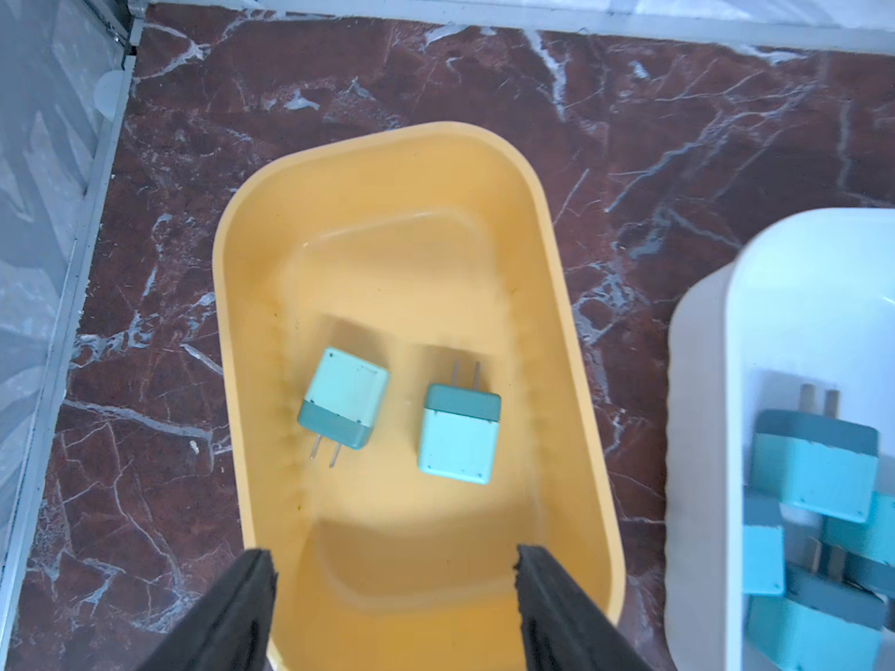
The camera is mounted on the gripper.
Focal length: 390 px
How far in front of the end effector tip, along its axis, is the yellow bin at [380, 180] in centimetres? Return JSON.
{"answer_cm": 17.1}
the move, not forward, that aims the claw at the yellow bin in centimetres? Return JSON. Count right and down as positive.
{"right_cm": -0.7, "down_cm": -6.7}
